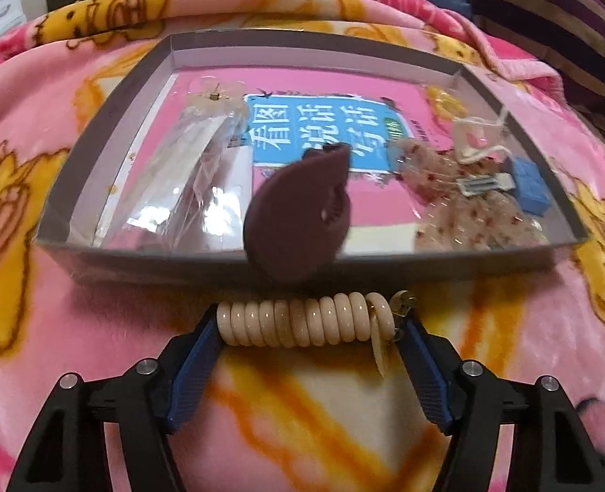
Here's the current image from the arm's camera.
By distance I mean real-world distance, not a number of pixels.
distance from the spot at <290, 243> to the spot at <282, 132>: 5.0 inches
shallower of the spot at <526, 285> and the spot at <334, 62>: the spot at <526, 285>
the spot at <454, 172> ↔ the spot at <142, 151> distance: 7.5 inches
